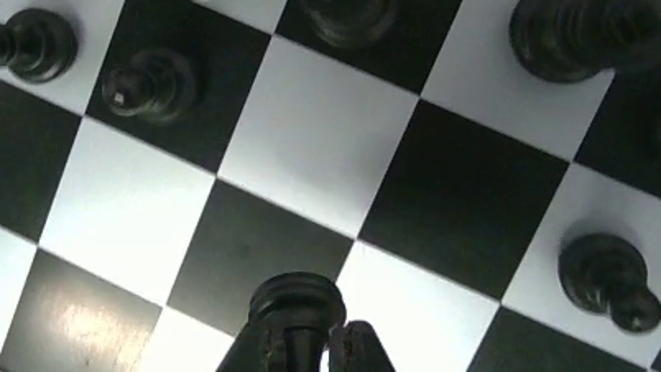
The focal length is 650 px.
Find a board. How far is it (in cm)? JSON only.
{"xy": [18, 270], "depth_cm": 14.4}
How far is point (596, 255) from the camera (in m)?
0.119
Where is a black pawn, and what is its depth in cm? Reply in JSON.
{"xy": [600, 267], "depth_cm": 11.8}
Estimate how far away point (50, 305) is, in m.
0.144
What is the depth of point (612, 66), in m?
0.089
